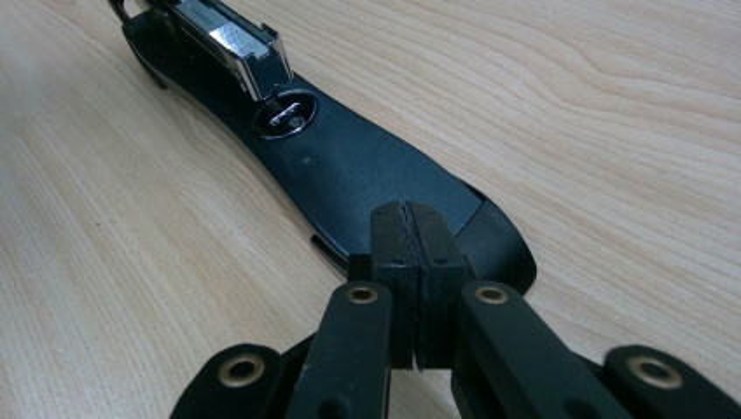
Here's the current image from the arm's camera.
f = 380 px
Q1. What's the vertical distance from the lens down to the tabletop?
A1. 12.0 centimeters

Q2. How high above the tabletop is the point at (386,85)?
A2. 0.0 centimeters

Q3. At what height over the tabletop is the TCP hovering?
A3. 2.1 centimeters

